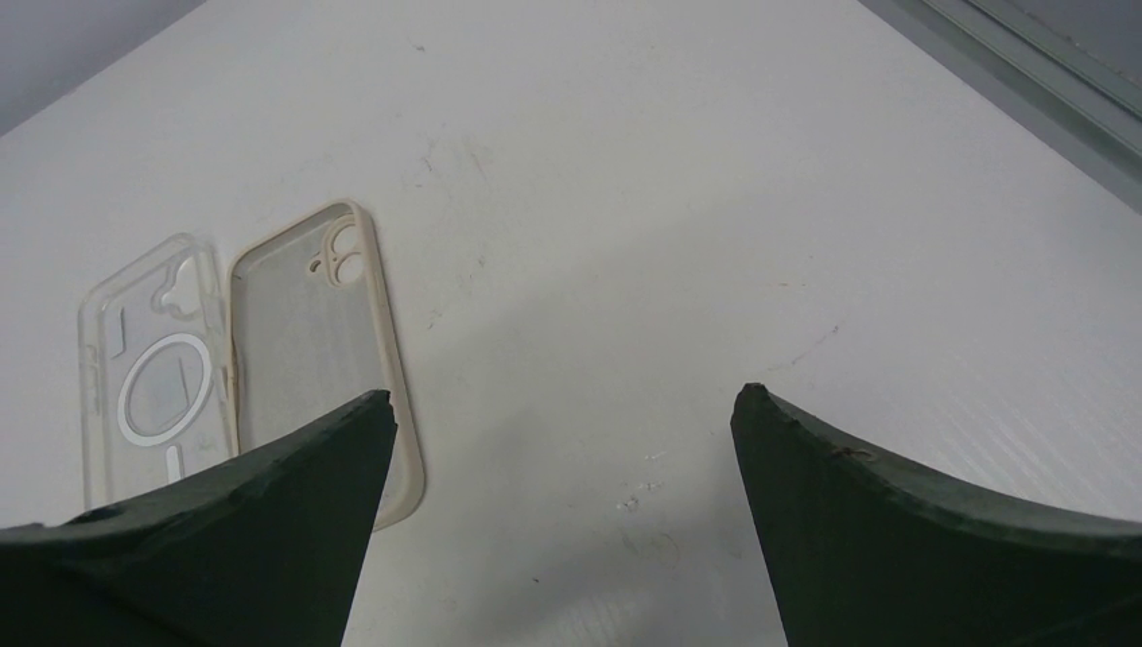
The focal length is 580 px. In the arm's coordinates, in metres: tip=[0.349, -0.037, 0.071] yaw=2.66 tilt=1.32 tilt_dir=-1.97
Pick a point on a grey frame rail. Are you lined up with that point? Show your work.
Grey frame rail: at (1022, 81)
Where the gripper would land if lowered straight down: (622, 446)
Offset right in the picture: about 0.153 m
Offset up in the picture: about 0.121 m
Picture right, in the arm's axes = (cos(yaw), sin(yaw)) = (cos(2.66), sin(2.66)) = (-0.886, 0.463)
Picture up, in the arm's axes = (-sin(yaw), cos(yaw)) = (-0.463, -0.886)
Move = offset right * picture right + offset up * picture up = 0.153 * (-0.886, 0.463) + 0.121 * (-0.463, -0.886) = (-0.192, -0.036) m
New position = tip + move = (0.349, -0.037) + (-0.192, -0.036) = (0.157, -0.073) m
Distance to move = sqrt((-0.192)^2 + (-0.036)^2) = 0.195 m
Lined up (within 0.02 m)? 0.195 >= 0.02, so no
